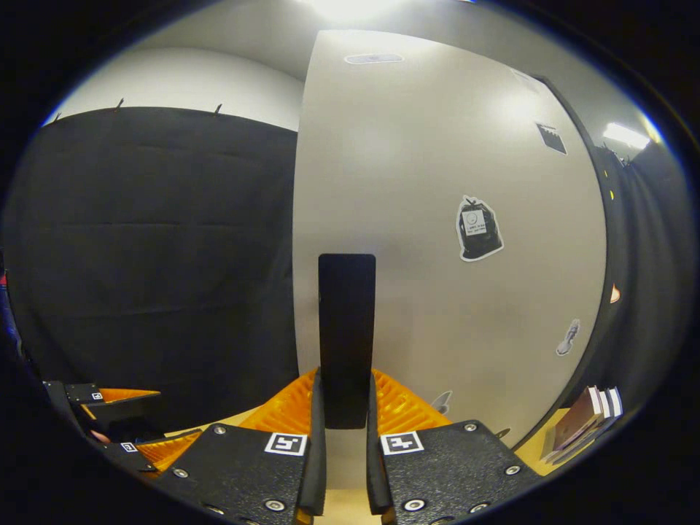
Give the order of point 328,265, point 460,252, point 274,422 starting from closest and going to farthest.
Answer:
point 274,422 < point 328,265 < point 460,252

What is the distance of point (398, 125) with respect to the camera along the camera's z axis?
166 mm

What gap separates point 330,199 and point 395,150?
0.071 metres

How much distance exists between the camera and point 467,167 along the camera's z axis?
0.155m

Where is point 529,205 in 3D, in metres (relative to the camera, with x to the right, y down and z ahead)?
(0.139, -0.051, 0.137)

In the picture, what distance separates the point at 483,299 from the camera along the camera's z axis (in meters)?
0.150

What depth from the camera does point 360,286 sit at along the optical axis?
0.419 ft

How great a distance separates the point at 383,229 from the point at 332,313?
0.268 feet

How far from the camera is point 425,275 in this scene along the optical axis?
16.4 centimetres

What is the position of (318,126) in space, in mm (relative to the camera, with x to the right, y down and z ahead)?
(-27, -136, 173)

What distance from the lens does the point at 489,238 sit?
153mm

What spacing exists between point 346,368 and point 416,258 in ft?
0.325

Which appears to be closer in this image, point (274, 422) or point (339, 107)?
point (274, 422)

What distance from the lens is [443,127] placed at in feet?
0.517

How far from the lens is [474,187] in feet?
0.508

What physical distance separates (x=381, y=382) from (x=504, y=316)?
10.7 centimetres

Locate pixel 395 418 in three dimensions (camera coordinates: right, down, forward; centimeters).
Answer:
(2.0, 7.5, 7.8)

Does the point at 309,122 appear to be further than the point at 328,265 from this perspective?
Yes

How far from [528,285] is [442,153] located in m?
0.138

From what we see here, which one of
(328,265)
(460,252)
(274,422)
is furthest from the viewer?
(460,252)

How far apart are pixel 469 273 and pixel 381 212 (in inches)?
3.28

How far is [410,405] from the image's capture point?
0.087 meters
